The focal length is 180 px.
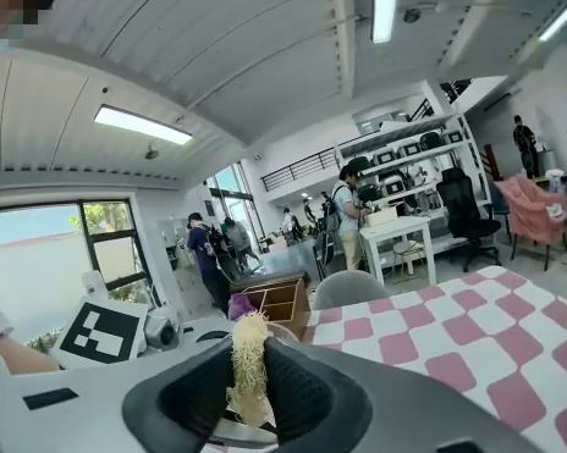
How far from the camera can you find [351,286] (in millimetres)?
789

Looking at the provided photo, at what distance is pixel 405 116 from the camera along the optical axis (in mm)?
6305

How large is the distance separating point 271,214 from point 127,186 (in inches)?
149.72

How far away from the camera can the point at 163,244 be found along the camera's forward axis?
8.567ft

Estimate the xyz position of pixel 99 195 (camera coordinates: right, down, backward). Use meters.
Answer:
(-3.149, -0.639, -2.279)

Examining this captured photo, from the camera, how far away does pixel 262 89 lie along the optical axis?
2250 mm

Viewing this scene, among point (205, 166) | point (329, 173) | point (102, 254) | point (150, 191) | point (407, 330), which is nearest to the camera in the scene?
point (407, 330)

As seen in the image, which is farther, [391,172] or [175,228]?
[175,228]

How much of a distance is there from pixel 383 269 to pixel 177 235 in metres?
3.38

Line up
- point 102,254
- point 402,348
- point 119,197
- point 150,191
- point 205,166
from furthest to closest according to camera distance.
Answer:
point 205,166 → point 150,191 → point 119,197 → point 102,254 → point 402,348

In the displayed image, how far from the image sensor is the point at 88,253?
80.49 inches

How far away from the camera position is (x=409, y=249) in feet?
5.80

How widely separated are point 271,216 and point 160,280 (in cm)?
356.8

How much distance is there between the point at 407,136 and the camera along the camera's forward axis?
258.0 cm

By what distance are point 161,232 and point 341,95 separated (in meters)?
3.76

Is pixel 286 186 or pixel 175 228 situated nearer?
pixel 175 228

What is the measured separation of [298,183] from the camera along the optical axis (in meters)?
5.35

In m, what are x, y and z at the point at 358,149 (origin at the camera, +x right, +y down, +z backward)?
(1.120, -1.135, -2.639)

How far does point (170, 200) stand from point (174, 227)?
0.96 m

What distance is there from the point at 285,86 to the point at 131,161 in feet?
8.73

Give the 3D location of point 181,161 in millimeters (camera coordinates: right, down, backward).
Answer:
(-1942, -1318, -3204)

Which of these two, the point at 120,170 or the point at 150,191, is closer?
the point at 120,170

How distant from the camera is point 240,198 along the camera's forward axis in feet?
17.51
